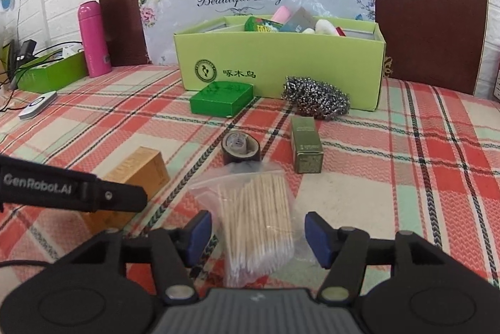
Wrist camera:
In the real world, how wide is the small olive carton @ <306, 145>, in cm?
About 2.5 centimetres.
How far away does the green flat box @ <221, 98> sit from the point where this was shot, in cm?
About 30.4 centimetres.
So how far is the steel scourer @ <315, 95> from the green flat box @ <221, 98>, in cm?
About 10.9 centimetres.
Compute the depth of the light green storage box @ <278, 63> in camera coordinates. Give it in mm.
About 306 millimetres.
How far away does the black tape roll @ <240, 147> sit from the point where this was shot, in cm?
About 22.0 centimetres.
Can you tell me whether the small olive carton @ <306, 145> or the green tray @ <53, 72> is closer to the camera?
The small olive carton.
